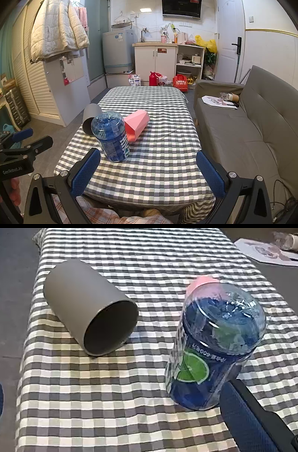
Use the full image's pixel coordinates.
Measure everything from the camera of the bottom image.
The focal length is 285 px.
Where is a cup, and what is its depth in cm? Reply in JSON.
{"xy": [91, 307], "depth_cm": 27.3}
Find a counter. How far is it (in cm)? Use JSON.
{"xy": [121, 430], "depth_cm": 23.8}
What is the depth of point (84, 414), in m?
0.250
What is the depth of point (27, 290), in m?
1.253
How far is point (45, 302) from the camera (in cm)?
37.0
